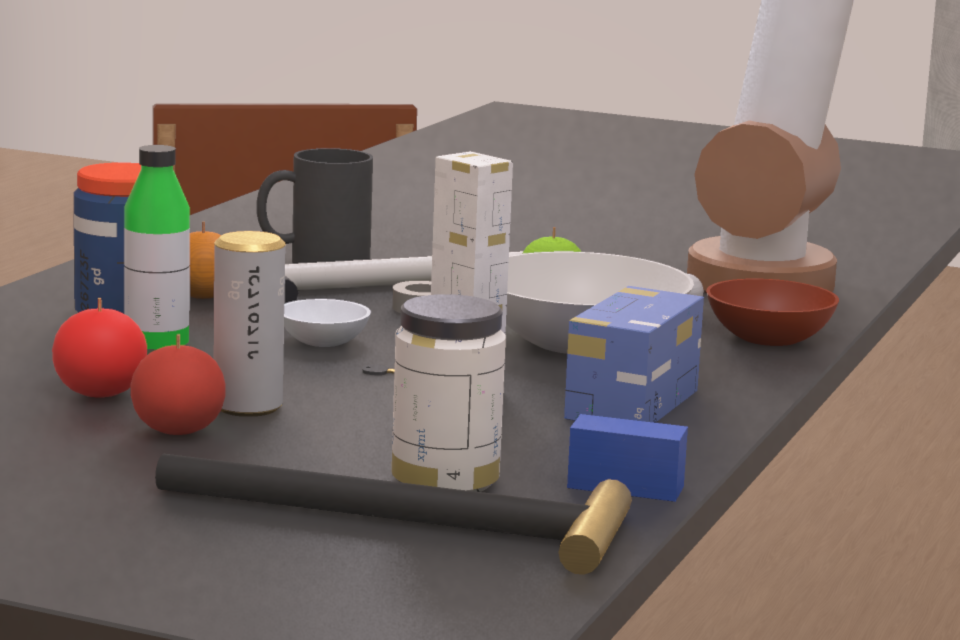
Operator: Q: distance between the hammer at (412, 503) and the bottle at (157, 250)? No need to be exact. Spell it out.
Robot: Forty-six centimetres
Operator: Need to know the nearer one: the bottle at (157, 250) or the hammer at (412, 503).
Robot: The hammer
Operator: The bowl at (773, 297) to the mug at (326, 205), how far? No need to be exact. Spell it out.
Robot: Forty-four centimetres
